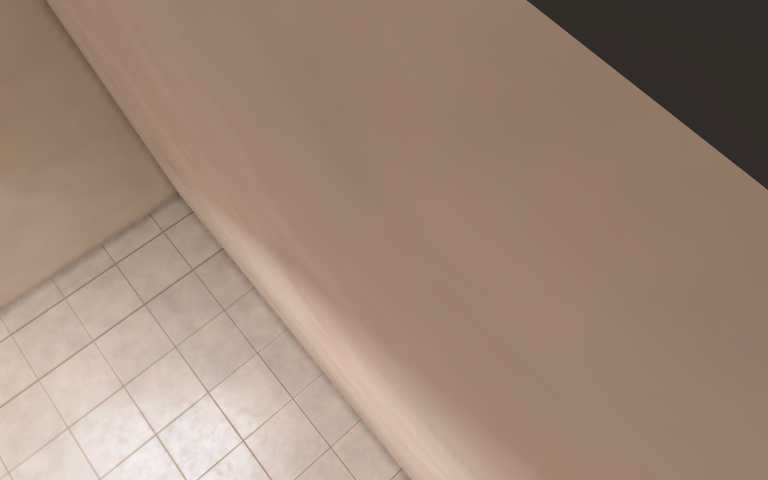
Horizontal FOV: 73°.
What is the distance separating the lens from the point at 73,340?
266.4cm

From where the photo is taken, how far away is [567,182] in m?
0.193

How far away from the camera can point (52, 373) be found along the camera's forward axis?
2.597 metres

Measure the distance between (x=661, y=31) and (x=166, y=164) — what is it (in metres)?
2.279

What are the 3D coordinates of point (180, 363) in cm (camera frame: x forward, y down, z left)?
(263.9, 63.1, 103.9)

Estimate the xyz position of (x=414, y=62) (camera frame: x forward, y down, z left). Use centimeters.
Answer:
(22.3, -7.7, -1.3)

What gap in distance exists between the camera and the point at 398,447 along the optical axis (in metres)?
1.789

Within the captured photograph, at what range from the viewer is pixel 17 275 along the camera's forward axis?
260.4 centimetres

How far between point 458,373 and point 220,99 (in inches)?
15.26

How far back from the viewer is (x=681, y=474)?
0.873 feet

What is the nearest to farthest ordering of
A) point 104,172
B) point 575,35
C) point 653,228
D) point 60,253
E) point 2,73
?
point 575,35 → point 653,228 → point 2,73 → point 104,172 → point 60,253

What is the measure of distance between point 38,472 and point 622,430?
2.928 meters

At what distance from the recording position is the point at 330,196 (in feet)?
1.523

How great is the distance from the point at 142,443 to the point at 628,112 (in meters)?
2.829

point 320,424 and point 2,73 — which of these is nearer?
point 2,73

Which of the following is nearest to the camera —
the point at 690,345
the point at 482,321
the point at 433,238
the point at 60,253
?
the point at 690,345

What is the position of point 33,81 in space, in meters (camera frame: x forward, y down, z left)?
(1.925, -0.590, 1.305)

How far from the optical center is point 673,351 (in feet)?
0.677

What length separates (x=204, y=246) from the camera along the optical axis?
2.894 m

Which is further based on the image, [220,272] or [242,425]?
[220,272]

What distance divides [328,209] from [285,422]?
229.0cm

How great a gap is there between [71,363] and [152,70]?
2334mm

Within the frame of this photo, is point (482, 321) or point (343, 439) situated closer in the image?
point (482, 321)
